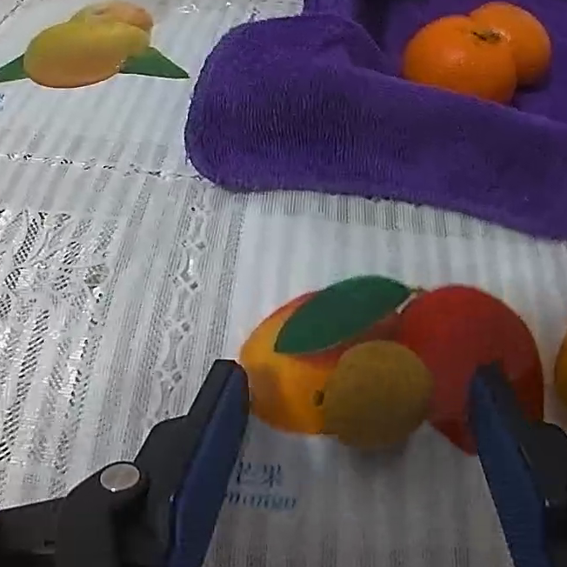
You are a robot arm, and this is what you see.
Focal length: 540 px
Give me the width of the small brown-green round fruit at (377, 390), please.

2.4cm

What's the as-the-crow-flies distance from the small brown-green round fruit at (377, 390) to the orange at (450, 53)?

11.7cm

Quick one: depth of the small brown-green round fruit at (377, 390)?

11.4cm

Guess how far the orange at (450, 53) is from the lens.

17.4cm

